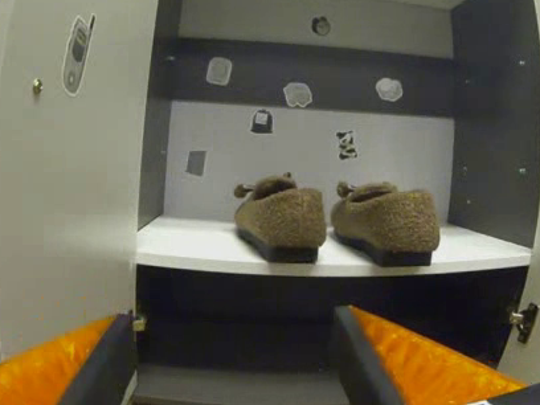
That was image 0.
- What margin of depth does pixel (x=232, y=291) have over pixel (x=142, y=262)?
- 11.6 in.
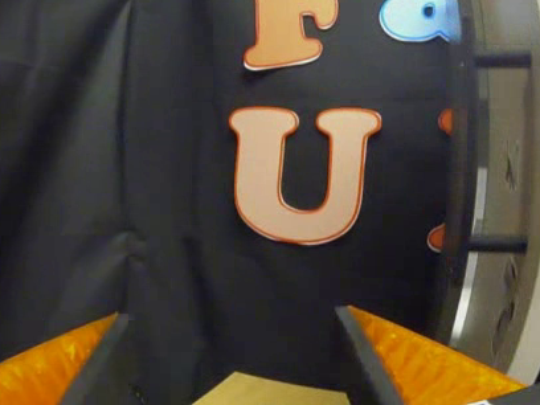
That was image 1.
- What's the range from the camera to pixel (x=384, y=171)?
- 31.8 in.
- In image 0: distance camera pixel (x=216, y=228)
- 24.0 in.
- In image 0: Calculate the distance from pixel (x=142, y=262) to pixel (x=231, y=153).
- 12.5 in.
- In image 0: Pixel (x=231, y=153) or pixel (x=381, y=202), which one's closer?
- Pixel (x=381, y=202).
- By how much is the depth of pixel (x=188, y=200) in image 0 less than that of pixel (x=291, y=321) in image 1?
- 9.9 in.
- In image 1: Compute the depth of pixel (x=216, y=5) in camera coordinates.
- 35.1 in.
